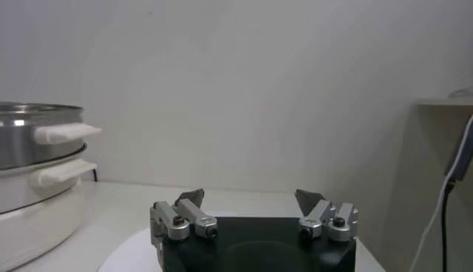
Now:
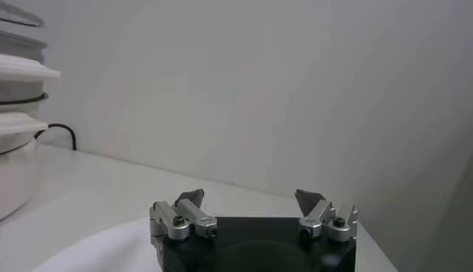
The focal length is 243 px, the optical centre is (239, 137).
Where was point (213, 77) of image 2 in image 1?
[201, 108]
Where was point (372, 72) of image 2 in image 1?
[319, 88]
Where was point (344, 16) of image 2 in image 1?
[292, 50]
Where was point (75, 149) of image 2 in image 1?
[96, 181]
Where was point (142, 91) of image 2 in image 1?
[146, 126]
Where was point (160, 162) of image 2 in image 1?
[168, 181]
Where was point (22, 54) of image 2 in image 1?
[73, 121]
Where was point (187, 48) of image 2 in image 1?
[177, 89]
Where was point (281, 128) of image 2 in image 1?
[258, 140]
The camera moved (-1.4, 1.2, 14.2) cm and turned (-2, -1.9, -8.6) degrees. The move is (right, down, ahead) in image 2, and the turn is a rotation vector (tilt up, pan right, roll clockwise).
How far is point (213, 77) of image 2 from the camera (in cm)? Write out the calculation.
Same point in image 1: (201, 108)
Lens distortion: small
With the camera's turn undone = (201, 108) rotated by (2, 1.9, 8.6) degrees = (214, 95)
Disparity in y = 95 - 77 = 18 px
Pixels from centre = 95 - 137 = -42 px
Depth = (focal length · move down - pixels from centre · move ahead) / disparity = (243 · 1.2 - (-42) · 14.2) / 18 = (291.6 - (-596.4)) / 18 = 888 / 18 = 49.3 cm
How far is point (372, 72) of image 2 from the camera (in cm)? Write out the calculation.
Same point in image 1: (319, 88)
Lens distortion: small
With the camera's turn undone = (319, 88) rotated by (2, 1.9, 8.6) degrees = (336, 92)
Disparity in x = 336 - 372 = -36 px
Pixels from centre = 336 - 239 = 97 px
Depth = (focal length · move right - pixels from centre · move ahead) / disparity = (243 · (-1.4) - 97 · 14.2) / (-36) = (-340.2 - 1377.4) / (-36) = -1717.6 / (-36) = 47.7 cm
